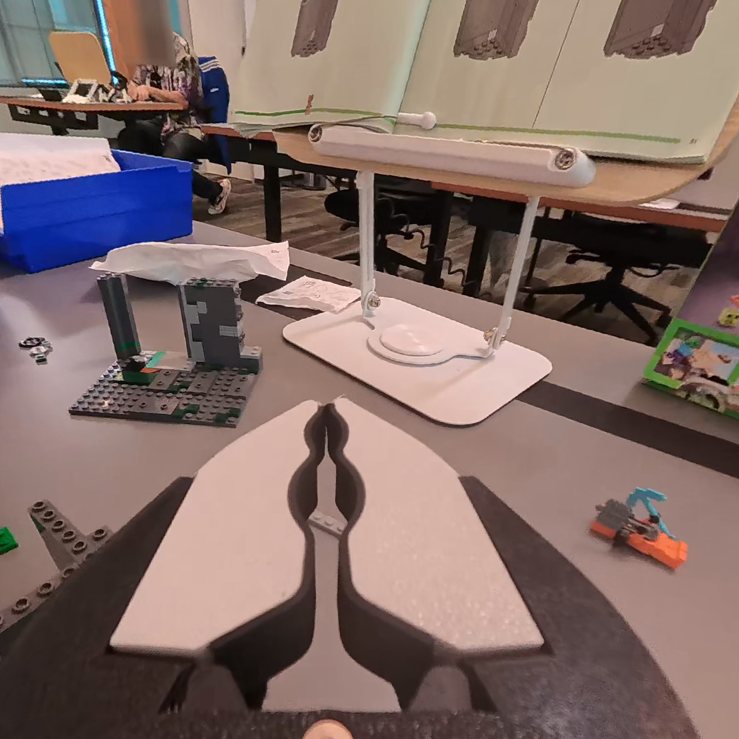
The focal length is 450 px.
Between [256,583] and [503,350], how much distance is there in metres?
0.42

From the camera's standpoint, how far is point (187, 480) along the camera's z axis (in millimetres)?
89

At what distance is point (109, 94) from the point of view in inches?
119.95

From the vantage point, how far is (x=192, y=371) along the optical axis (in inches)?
14.83

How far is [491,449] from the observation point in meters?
0.33

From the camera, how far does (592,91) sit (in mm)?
311

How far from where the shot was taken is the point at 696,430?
0.37 meters

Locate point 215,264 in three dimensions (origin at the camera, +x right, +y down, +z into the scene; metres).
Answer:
(-0.178, -0.114, 0.523)

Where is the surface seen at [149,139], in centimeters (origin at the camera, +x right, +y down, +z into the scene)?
(-159.6, -160.4, 337.0)

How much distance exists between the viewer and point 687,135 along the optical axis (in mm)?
288

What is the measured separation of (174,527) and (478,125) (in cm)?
34.1

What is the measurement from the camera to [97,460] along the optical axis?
0.909 ft

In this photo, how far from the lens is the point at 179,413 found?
321 mm

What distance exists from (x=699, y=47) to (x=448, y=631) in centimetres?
34.7

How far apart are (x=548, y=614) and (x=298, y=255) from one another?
67.7 centimetres

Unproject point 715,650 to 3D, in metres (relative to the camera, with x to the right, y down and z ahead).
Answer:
(0.158, 0.131, 0.208)
